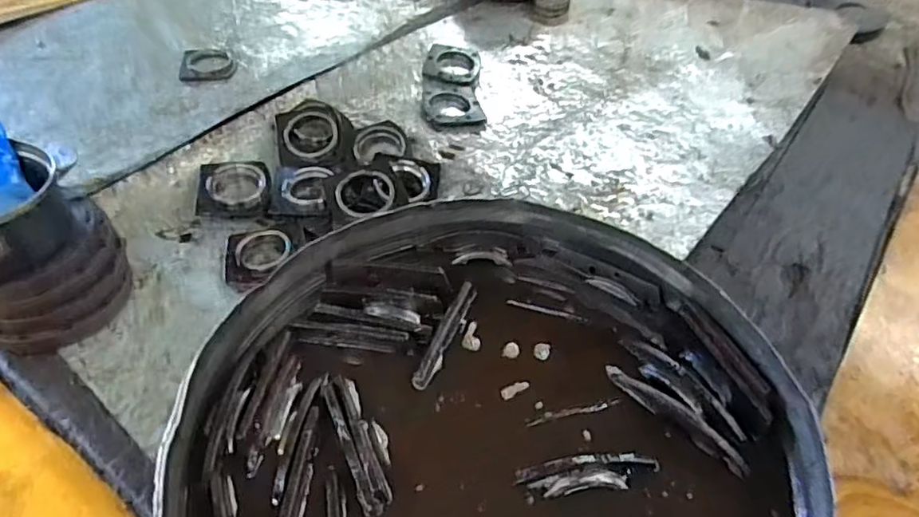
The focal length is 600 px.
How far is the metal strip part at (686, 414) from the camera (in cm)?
61.5
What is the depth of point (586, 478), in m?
0.567
